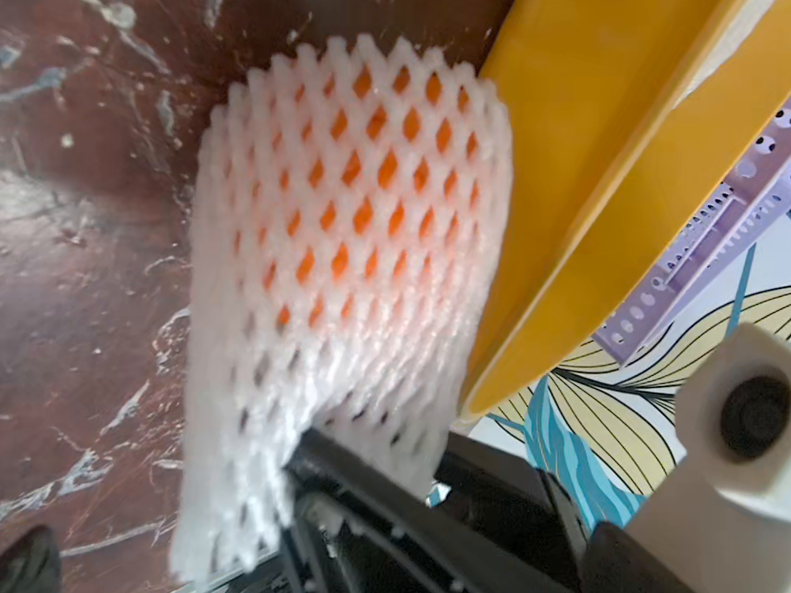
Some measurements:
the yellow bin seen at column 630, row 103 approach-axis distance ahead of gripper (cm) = 8.6
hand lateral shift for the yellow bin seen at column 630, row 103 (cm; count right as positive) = 8.6
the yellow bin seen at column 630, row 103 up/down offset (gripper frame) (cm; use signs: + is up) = 5.5
